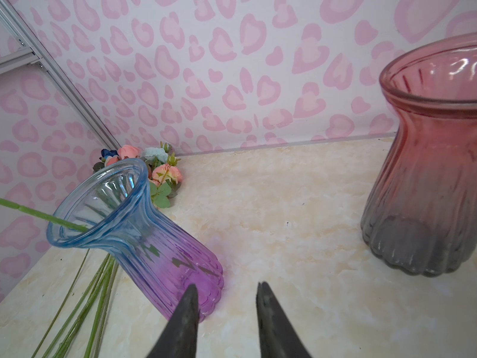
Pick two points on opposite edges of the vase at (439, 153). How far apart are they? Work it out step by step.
Real span ≈ 22.1 cm
Edge pixels: (424, 274), (455, 37)
Apparent span = √((455 - 424)² + (274 - 37)²) = 239 px
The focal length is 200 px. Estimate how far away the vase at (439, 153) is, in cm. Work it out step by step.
Depth = focal length · real span / apparent span = 200 · 22.1 / 239 = 18.5 cm
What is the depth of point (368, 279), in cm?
25.4
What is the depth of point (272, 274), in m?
0.300
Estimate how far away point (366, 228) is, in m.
0.265
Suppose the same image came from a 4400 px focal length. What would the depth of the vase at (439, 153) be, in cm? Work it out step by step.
Depth = focal length · real span / apparent span = 4400 · 22.1 / 239 = 406.9 cm
